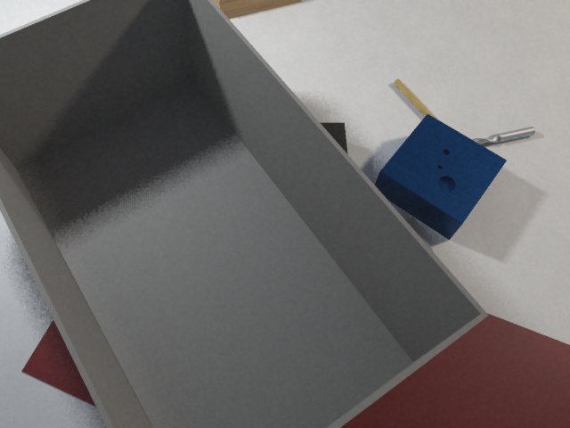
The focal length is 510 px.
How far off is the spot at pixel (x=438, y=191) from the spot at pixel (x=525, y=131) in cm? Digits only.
15

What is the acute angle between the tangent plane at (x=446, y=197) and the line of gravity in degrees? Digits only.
90

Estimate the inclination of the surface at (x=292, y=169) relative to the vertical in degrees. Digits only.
0

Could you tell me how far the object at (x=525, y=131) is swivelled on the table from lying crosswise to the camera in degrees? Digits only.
15

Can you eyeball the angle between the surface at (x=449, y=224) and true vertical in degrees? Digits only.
0

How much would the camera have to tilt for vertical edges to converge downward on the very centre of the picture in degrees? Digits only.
27

